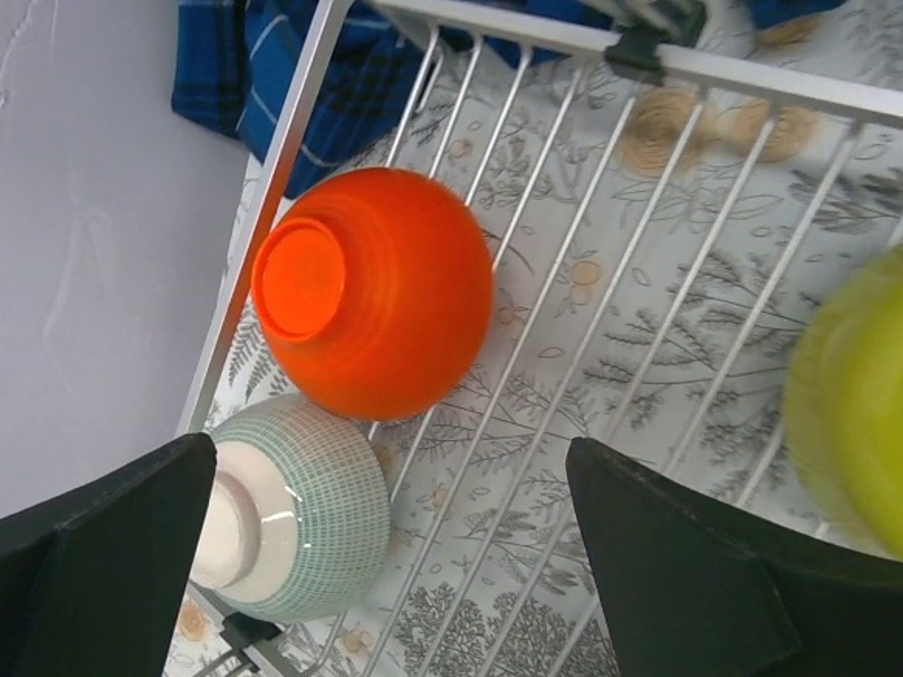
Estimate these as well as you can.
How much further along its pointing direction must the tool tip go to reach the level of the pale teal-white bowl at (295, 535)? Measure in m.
about 0.028 meters

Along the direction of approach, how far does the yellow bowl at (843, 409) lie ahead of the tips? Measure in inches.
about 0.4 inches

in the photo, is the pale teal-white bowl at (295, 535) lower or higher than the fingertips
lower

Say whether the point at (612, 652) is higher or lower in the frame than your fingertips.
lower

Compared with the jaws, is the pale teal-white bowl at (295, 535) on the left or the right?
left

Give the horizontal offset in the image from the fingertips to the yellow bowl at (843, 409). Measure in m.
0.117 meters right

